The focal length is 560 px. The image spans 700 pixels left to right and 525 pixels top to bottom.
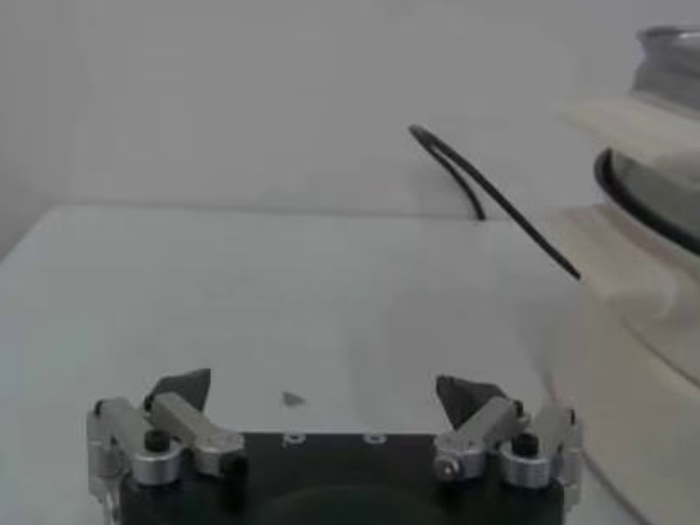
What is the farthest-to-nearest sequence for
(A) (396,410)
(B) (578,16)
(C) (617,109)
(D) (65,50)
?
(B) (578,16) > (D) (65,50) > (A) (396,410) > (C) (617,109)

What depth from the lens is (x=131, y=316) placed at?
0.400 m

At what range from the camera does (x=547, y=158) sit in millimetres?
598

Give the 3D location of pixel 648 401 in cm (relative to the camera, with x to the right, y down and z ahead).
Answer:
(14.2, 6.6, 28.3)

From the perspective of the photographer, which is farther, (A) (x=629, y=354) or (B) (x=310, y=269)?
(B) (x=310, y=269)

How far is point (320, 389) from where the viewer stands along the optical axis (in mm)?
359

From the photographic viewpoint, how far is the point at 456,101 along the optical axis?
55.4 centimetres

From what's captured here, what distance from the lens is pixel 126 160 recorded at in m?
0.537

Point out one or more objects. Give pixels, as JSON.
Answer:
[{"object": "cord", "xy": [508, 209]}]

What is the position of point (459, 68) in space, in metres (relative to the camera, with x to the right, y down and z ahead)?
(0.103, -0.184, 0.538)

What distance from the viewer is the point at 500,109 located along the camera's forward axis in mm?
564

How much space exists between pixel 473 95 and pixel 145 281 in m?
0.354

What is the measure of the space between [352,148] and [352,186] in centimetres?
4.0

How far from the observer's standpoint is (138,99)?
1.674 feet

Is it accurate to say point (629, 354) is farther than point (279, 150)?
No

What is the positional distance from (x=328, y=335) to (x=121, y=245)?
217 millimetres

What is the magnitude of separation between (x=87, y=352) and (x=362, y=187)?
327mm

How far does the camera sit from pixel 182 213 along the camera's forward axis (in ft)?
1.844
